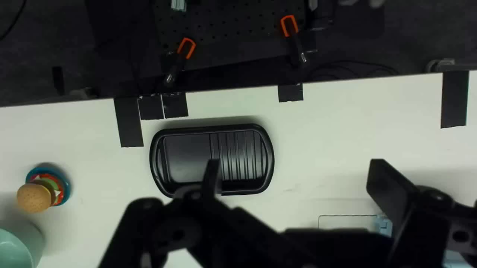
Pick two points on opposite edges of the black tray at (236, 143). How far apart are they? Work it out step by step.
Physical size ≈ 26.1 cm
Edges: (150, 164), (273, 157)
Apparent size = √((273 − 150)² + (164 − 157)²) = 123 px
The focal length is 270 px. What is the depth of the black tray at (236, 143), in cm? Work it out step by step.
Depth = focal length × physical size ÷ apparent size = 270 × 26.1 ÷ 123 = 57.3 cm
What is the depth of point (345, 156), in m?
0.581
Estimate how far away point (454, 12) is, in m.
1.189
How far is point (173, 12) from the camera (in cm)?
51.7
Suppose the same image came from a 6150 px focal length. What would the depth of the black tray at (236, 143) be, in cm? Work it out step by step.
Depth = focal length × physical size ÷ apparent size = 6150 × 26.1 ÷ 123 = 1305.0 cm
